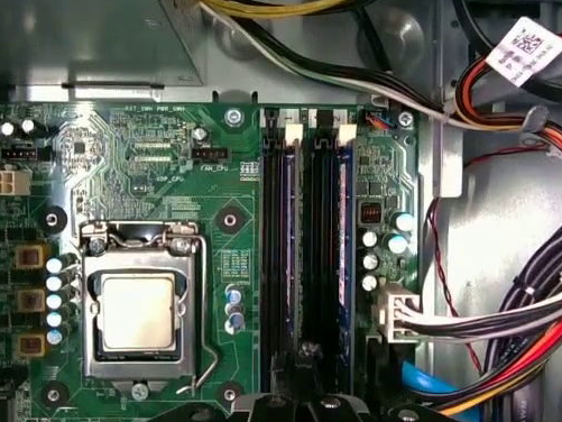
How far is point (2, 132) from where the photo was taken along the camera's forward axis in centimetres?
17.0

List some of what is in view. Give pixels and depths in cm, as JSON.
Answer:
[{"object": "motherboard", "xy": [131, 147], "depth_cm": 18.5}]

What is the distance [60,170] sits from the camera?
0.184 metres

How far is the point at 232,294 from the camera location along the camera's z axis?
7.47 inches

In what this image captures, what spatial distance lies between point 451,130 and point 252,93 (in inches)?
3.51

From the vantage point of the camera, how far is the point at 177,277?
184 millimetres

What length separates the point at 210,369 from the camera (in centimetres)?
18.9

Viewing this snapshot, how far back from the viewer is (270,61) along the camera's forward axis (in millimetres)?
181

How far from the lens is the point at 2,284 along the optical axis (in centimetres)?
18.4

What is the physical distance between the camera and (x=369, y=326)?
0.189 meters

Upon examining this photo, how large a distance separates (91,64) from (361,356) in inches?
6.25

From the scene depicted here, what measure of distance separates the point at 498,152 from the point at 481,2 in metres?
0.067

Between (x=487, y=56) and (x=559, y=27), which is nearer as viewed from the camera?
(x=487, y=56)

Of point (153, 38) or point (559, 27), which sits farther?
point (559, 27)

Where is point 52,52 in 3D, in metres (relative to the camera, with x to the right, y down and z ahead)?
(-0.077, -0.053, 0.145)

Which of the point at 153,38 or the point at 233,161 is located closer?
the point at 153,38

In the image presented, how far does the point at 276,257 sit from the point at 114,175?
0.076 m

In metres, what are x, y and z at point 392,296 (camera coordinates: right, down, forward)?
(0.042, 0.033, 0.171)
